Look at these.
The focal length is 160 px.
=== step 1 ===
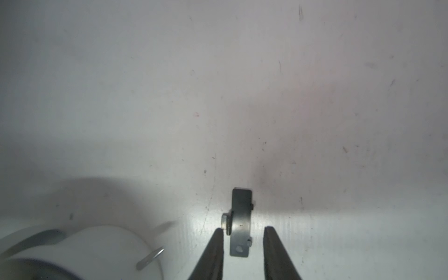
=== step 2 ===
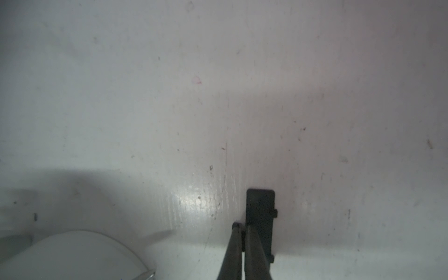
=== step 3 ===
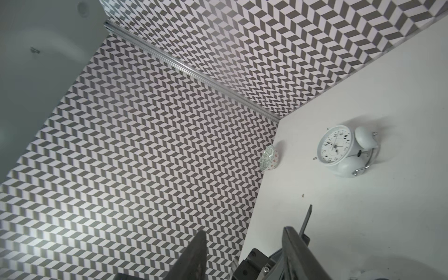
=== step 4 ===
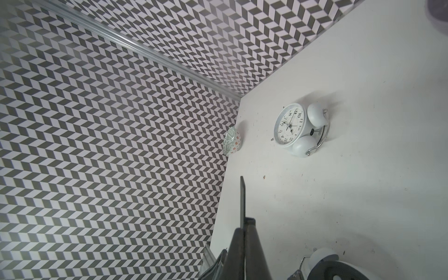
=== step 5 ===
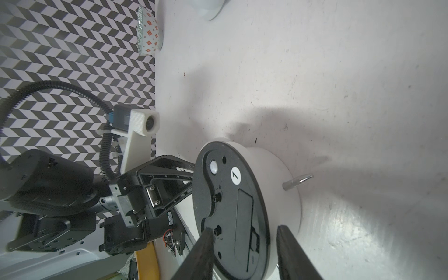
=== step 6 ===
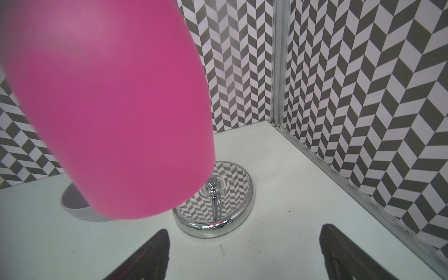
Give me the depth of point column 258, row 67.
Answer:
It's roughly 47.3 centimeters from the lens.
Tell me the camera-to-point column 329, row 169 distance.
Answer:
Point column 329, row 169 sits about 36.9 centimeters away.
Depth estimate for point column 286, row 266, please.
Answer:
About 19.8 centimeters.
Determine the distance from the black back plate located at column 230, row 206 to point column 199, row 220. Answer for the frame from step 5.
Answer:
~4.9 centimeters
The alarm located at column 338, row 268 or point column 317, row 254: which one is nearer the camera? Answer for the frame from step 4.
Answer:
Should be the alarm located at column 338, row 268.
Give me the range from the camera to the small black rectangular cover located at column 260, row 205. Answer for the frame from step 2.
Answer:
Looks like 9.3 centimeters.
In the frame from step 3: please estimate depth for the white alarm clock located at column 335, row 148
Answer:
I'd say 36.2 centimeters.
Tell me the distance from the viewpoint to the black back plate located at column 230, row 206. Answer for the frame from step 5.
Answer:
Somewhere near 11.0 centimeters.
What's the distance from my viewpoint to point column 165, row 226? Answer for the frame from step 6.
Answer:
Roughly 25.6 centimeters.
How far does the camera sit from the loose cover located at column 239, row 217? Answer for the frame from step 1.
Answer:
13.1 centimeters or so.
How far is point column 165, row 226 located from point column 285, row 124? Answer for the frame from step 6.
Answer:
45.8 centimeters
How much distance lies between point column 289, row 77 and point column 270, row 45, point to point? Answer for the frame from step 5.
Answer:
About 4.1 centimeters apart.
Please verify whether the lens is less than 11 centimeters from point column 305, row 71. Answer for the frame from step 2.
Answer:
Yes.
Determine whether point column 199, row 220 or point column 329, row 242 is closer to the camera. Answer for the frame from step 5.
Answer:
The closer one is point column 329, row 242.
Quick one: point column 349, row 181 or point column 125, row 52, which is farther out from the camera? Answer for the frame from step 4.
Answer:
Point column 125, row 52 is further away.
